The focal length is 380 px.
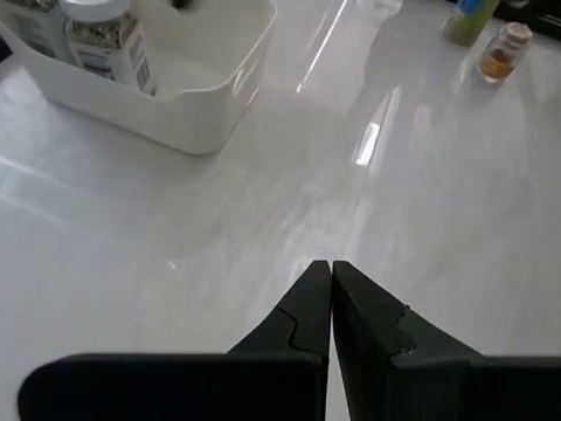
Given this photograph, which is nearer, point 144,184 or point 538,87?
point 144,184

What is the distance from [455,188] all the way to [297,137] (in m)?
0.155

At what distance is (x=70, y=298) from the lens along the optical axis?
25.8cm

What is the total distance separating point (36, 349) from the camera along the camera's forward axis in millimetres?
240

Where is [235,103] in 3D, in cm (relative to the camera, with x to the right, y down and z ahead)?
(-3.6, -8.6, 30.7)

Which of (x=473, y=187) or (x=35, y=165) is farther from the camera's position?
(x=473, y=187)

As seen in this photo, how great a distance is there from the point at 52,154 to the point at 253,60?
181mm

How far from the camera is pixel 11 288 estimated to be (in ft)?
0.844

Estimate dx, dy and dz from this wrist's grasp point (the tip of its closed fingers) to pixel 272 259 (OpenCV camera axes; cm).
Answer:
(-2.1, 1.7, 18.0)

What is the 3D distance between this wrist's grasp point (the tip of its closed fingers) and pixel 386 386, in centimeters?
5.1

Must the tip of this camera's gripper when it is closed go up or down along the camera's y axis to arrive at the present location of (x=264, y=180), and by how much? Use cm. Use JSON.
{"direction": "up", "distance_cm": 4.5}

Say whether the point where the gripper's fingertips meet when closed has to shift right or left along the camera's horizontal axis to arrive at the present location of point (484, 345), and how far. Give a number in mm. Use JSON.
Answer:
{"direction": "right", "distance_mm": 136}

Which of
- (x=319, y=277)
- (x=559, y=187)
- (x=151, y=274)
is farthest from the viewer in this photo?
(x=559, y=187)

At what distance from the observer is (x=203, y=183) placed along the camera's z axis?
1.040 ft

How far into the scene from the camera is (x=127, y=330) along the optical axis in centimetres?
25.1

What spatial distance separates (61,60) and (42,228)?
0.424ft

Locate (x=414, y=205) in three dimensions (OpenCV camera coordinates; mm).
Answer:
(119, -5, 330)

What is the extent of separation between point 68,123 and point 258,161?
167 mm

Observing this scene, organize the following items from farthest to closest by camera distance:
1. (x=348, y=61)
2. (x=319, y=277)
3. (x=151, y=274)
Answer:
(x=348, y=61)
(x=151, y=274)
(x=319, y=277)

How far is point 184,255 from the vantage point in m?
0.283

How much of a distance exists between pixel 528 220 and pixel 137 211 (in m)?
0.342

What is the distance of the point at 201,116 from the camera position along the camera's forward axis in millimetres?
286

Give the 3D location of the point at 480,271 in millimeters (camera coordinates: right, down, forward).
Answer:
(165, 51, 303)

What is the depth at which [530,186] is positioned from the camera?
358 mm

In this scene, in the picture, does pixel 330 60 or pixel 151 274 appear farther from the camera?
pixel 330 60

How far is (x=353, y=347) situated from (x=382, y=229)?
247mm

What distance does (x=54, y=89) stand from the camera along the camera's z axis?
0.324 metres
